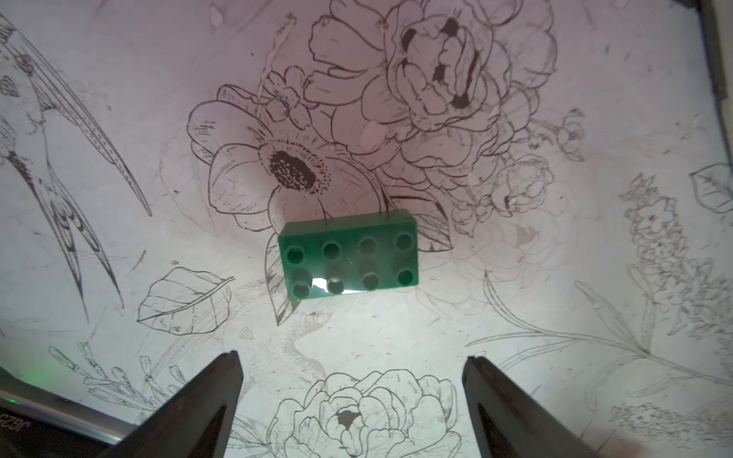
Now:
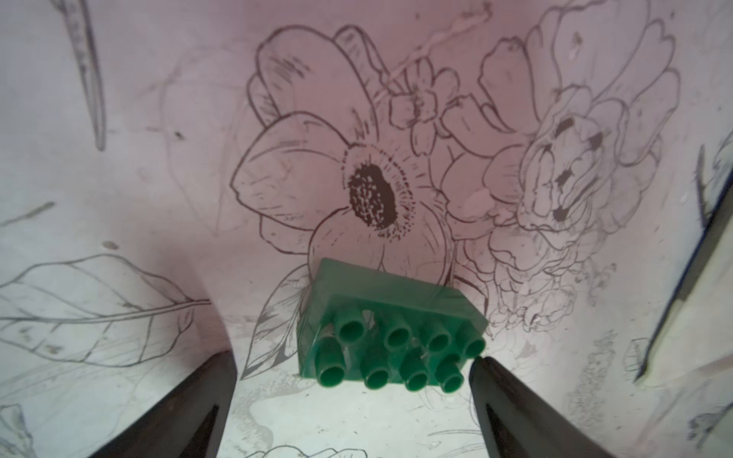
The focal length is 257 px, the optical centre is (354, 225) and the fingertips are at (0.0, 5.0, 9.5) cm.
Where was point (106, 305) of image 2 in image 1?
[187, 296]
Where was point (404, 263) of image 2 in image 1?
[342, 204]
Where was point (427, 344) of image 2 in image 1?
[359, 251]
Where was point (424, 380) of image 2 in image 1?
[377, 279]
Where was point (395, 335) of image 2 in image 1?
[327, 251]
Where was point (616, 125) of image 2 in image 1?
[462, 2]
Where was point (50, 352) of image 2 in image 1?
[176, 330]
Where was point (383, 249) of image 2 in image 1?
[319, 201]
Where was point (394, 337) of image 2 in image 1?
[327, 252]
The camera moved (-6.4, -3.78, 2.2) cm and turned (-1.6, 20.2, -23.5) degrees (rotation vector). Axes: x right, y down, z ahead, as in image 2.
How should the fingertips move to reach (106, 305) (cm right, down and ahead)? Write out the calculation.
Match in image 1: (187, 296)
Lens distortion: small
Without the rotation = (187, 296) rotated by (1.6, -20.2, 23.5) degrees = (-9, 191)
Disparity in x = -9 - 106 = -115 px
Pixels from centre = -9 - 354 = -363 px
Depth = (focal length × move right - pixels from centre × move ahead) / disparity = (257 × (-6.4) - (-363) × 2.2) / (-115) = (-1644.8 - (-798.6)) / (-115) = -846.2 / (-115) = 7.4 cm
Right of the camera = (x - centre x) × depth / focal length = (106 - 354) × 7.4 / 257 = -7.1 cm
Down from the camera = (y - centre y) × depth / focal length = (305 - 225) × 7.4 / 257 = 2.3 cm
Offset = (right, down, depth) - fingertips = (-7.1, 2.3, 7.4) - (0.0, 5.0, 9.5) = (-7.1, -2.7, -2.1) cm
Between the fingers? no
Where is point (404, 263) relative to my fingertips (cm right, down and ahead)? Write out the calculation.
Match in image 1: (342, 204)
Lens distortion: small
Without the rotation = (342, 204) rotated by (1.6, -20.2, 23.5) degrees = (260, 172)
Disparity in x = 260 - 404 = -144 px
Pixels from centre = 260 - 354 = -94 px
Depth = (focal length × move right - pixels from centre × move ahead) / disparity = (257 × (-6.4) - (-94) × 2.2) / (-144) = (-1644.8 - (-206.8)) / (-144) = -1438 / (-144) = 10.0 cm
Right of the camera = (x - centre x) × depth / focal length = (404 - 354) × 10.0 / 257 = 1.9 cm
Down from the camera = (y - centre y) × depth / focal length = (263 - 225) × 10.0 / 257 = 1.5 cm
Offset = (right, down, depth) - fingertips = (1.9, 1.5, 10.0) - (0.0, 5.0, 9.5) = (1.9, -3.5, 0.5) cm
Between the fingers? no
